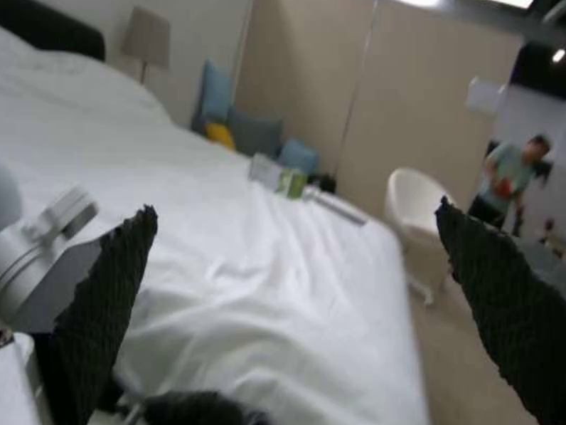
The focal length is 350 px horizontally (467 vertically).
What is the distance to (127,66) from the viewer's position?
7.878ft

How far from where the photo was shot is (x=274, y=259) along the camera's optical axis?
2.430 ft

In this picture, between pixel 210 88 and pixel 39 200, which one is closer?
pixel 39 200

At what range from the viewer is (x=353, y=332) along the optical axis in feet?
1.86

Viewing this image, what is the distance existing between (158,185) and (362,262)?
587 millimetres

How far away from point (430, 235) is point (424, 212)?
0.20 meters

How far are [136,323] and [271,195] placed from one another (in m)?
0.94

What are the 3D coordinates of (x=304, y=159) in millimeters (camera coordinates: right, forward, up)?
(211, 3496, 400)

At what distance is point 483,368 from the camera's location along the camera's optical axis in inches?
90.68

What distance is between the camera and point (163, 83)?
2.79 metres

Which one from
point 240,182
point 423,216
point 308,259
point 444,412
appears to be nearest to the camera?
point 308,259

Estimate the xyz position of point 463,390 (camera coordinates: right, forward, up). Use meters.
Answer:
(1.012, 1.959, -0.749)

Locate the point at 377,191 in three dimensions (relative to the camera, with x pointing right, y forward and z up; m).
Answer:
(1.006, 3.742, 0.170)

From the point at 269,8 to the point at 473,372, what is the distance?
10.156 feet

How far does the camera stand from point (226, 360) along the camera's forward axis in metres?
0.46

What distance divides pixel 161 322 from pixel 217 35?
10.399 feet

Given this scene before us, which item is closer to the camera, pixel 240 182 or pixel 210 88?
pixel 240 182

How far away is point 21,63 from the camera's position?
135.3 centimetres

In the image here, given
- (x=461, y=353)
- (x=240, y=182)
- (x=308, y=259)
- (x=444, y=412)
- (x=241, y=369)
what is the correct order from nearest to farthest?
(x=241, y=369) → (x=308, y=259) → (x=240, y=182) → (x=444, y=412) → (x=461, y=353)

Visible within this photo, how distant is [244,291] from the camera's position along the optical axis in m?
0.54

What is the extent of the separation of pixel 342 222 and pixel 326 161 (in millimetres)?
2433

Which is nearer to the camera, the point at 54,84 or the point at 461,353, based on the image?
the point at 54,84

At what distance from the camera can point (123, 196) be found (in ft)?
2.43
